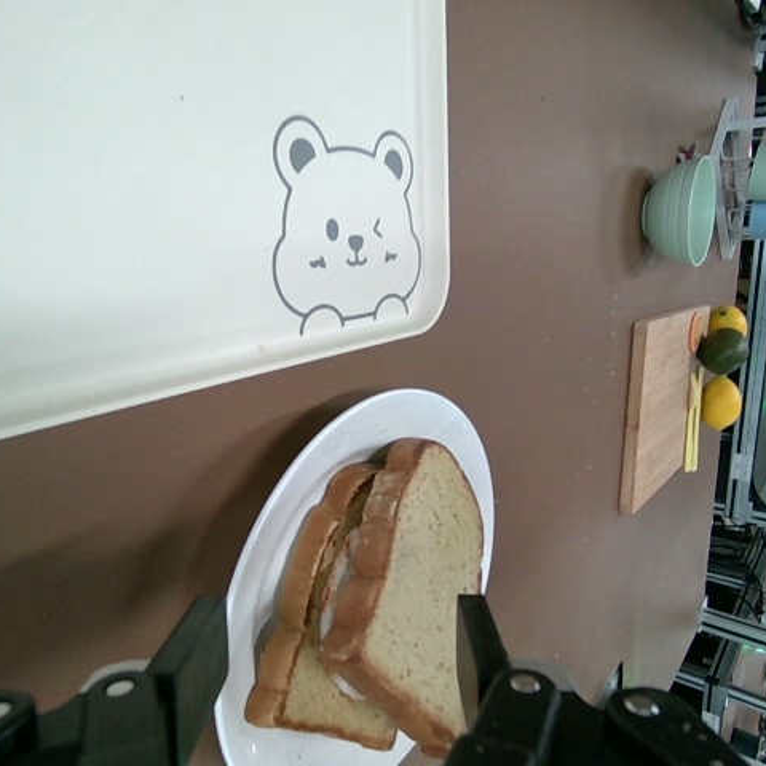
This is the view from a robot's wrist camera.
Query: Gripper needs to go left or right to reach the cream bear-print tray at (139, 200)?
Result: Left, I think.
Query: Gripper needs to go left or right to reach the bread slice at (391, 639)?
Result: Right, I think.
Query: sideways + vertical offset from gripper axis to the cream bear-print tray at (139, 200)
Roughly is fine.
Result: It's 8 centimeters left and 13 centimeters up.
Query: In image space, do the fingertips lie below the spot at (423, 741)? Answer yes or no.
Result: No.
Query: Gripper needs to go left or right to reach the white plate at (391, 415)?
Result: Right, I think.
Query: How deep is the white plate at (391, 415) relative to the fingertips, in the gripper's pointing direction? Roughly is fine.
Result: 16 centimeters or so.
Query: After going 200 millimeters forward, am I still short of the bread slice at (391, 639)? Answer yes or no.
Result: no
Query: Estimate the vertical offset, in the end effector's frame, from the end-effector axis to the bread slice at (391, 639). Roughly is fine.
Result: Go 6 centimeters down.
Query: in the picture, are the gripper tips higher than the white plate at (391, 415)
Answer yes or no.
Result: No.
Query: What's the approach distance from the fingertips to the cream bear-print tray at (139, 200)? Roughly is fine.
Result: That'd be 7 centimeters.
